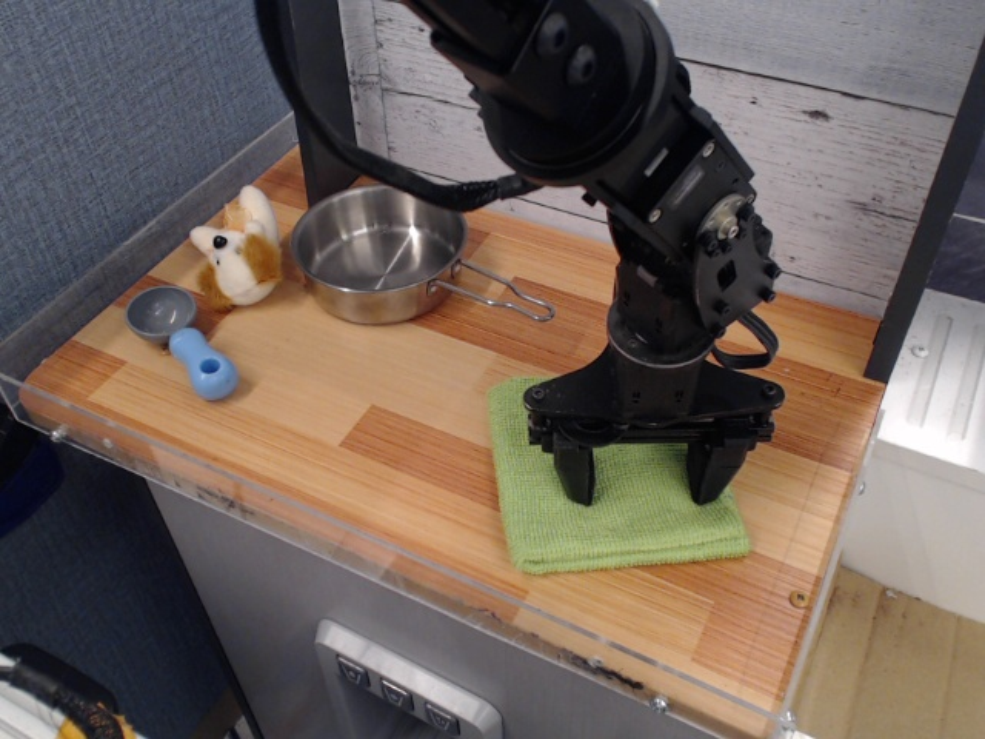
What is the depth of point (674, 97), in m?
0.25
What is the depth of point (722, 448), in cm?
37.9
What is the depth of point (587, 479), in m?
0.40
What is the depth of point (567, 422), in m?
0.38
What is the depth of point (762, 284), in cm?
32.0
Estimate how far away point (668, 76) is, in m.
0.22
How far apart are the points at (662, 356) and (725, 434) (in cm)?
7.0
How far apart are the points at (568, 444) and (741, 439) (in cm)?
6.9
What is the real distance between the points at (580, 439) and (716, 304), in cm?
9.8
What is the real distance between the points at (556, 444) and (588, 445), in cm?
1.7
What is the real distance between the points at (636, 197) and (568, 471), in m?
0.16
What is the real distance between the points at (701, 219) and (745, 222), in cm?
1.7
